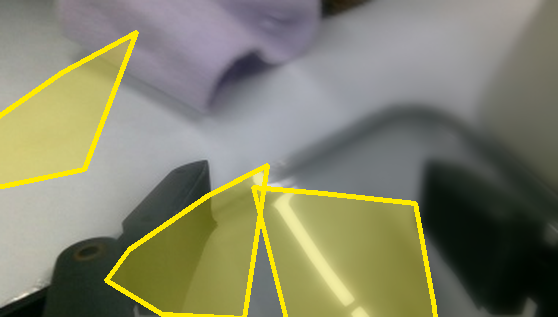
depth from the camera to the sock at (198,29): 13cm
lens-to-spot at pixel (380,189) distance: 12cm
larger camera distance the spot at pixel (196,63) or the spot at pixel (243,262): the spot at pixel (196,63)
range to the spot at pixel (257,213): 12cm
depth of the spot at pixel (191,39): 13cm
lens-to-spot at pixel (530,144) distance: 12cm
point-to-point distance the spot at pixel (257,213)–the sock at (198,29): 8cm
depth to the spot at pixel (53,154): 13cm
